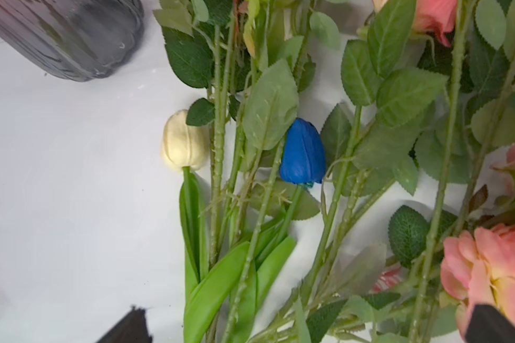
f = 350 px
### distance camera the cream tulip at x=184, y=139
26.1 cm or so.

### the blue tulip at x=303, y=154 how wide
2.9 cm or so.

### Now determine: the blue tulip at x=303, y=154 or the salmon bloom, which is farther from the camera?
The blue tulip is farther.

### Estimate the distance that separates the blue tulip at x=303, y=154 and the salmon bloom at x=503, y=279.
I get 13.3 cm.

